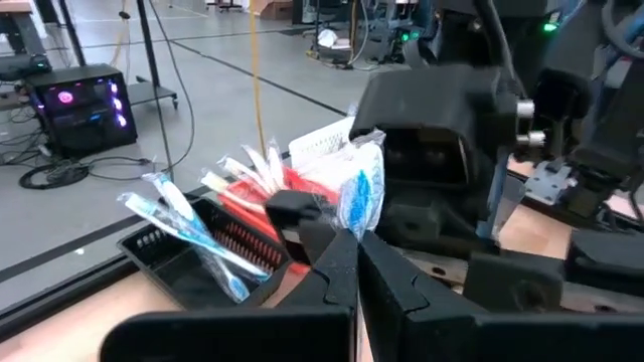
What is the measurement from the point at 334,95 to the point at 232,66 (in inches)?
53.55

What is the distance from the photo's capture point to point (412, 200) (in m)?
0.142

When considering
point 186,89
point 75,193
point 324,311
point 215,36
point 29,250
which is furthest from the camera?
point 215,36

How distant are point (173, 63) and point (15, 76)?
1994 mm

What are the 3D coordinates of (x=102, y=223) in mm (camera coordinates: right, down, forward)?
(-1075, 190, 1559)

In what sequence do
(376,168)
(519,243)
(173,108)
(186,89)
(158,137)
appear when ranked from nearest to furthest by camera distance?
1. (376,168)
2. (519,243)
3. (158,137)
4. (173,108)
5. (186,89)

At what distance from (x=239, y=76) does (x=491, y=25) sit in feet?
12.229

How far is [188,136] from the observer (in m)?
2.358

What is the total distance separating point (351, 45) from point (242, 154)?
2728 millimetres

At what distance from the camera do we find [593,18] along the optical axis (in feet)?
0.739

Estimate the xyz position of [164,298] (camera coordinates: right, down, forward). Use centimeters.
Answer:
(-16.9, 12.0, 34.2)

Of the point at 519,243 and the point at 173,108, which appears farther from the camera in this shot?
the point at 173,108

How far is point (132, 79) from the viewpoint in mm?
2861

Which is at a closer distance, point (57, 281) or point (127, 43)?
point (57, 281)

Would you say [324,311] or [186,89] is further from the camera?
[186,89]

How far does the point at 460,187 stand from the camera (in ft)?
0.449

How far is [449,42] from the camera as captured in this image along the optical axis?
0.163 meters

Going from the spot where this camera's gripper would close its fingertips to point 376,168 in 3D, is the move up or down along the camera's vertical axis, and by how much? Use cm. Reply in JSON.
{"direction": "up", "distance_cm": 2.5}

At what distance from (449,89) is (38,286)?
1.673m

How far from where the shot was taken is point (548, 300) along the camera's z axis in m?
0.109

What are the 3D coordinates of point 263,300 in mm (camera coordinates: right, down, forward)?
(-64, 119, 335)

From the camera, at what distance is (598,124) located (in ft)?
1.457

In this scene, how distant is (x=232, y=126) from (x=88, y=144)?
951 millimetres

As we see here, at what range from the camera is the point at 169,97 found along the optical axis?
8.839ft

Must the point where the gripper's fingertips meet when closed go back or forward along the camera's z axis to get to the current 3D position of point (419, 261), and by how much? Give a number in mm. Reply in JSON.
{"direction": "forward", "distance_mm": 39}

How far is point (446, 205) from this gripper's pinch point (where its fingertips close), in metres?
0.053

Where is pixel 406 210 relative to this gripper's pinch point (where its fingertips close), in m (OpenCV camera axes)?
(0.025, -0.008, 0.031)
